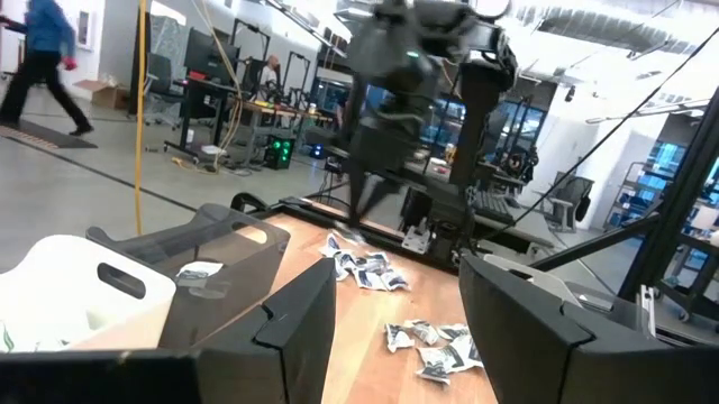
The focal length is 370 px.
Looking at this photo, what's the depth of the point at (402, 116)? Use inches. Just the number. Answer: 14.3
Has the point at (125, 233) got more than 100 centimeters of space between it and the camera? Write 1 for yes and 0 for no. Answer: 1
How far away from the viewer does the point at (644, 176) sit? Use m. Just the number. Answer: 4.755
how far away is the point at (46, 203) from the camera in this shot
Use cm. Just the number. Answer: 244.6
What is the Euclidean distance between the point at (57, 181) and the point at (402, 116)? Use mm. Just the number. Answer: 3504
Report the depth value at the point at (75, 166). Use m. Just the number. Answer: 3.262
